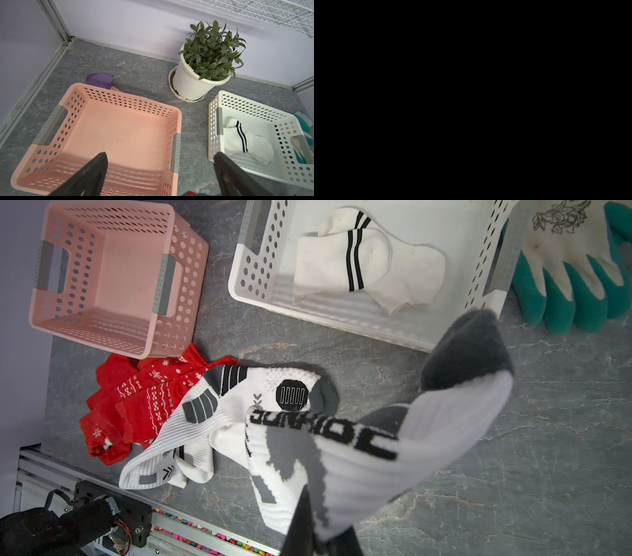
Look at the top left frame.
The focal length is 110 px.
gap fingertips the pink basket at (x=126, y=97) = 23.6 cm
